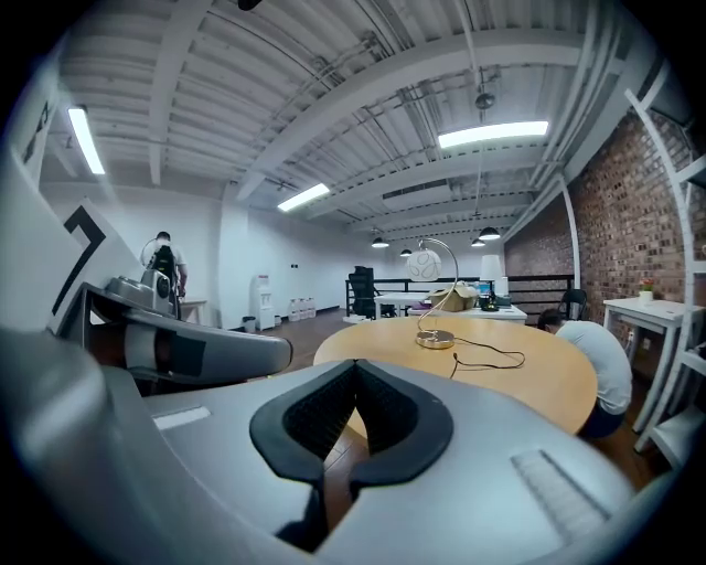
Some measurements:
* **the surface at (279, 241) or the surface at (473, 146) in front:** surface at (473, 146)
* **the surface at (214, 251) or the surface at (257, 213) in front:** surface at (214, 251)
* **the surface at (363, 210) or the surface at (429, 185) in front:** surface at (429, 185)
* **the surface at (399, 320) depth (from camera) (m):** 0.98
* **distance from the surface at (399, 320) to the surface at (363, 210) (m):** 4.21
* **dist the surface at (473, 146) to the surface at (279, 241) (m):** 4.29
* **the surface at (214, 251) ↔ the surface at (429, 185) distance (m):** 4.31
